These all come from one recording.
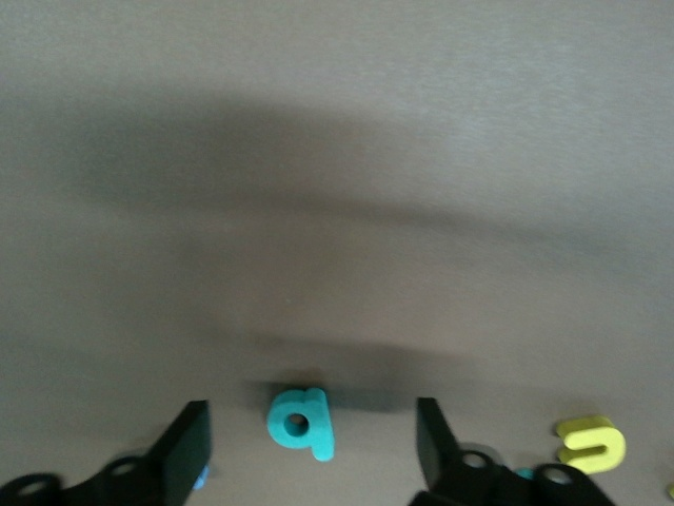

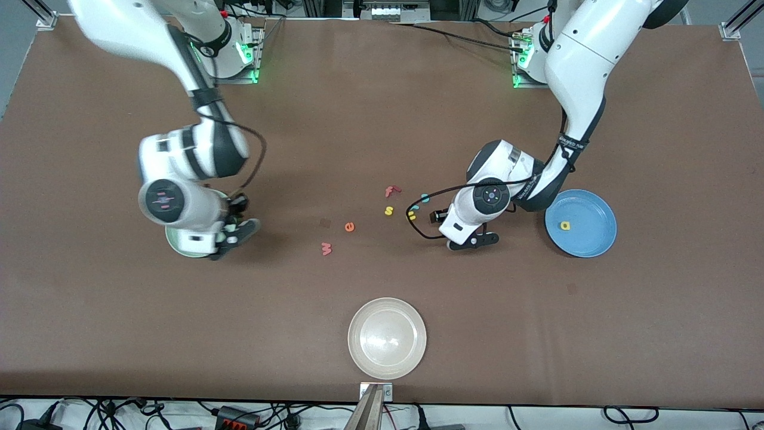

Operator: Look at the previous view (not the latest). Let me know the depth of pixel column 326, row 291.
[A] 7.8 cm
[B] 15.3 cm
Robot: B
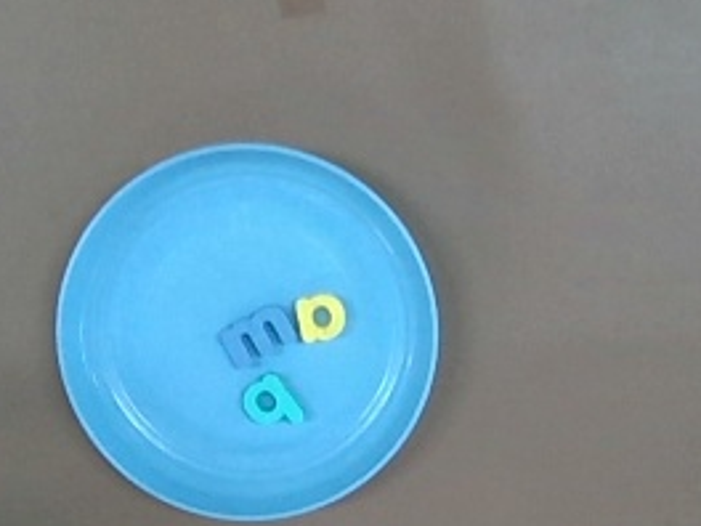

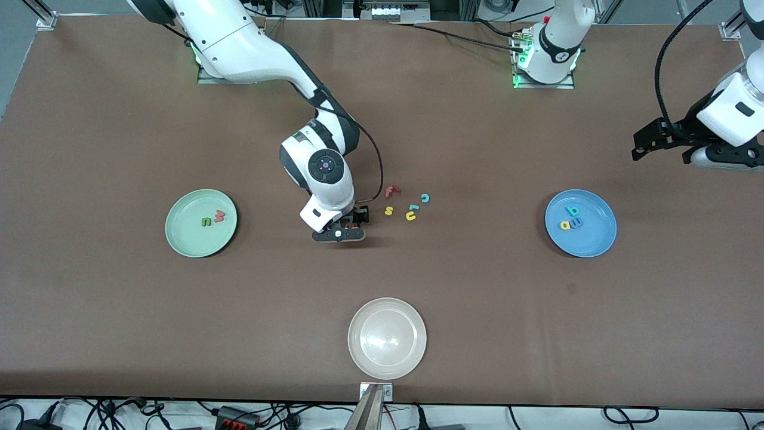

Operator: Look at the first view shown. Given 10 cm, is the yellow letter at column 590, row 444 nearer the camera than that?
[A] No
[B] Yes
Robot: A
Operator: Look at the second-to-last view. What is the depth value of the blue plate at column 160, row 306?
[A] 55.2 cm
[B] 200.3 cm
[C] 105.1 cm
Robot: A
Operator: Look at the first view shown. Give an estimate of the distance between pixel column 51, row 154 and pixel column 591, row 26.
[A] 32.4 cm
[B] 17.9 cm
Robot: B
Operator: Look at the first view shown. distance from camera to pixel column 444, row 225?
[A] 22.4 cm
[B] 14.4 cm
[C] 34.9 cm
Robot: B
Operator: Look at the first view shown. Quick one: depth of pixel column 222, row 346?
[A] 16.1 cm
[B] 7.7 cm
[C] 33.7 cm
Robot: A
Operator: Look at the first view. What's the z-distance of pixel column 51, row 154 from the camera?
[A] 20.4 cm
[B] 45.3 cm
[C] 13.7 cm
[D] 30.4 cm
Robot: C
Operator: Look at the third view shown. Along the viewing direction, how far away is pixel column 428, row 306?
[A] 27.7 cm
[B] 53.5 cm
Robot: B
